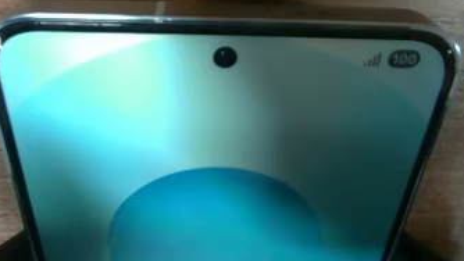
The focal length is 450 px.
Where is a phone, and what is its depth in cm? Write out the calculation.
Location: (220, 138)
Endpoints: (11, 170), (421, 170)
Apparent size = 421 - 11 = 410 px
Actual size ~ 6.9 cm
Depth = focal length * actual size / apparent size = 450 * 6.9 / 410 = 7.6 cm
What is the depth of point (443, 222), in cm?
13.0
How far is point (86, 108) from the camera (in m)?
0.067
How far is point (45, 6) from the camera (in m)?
0.067
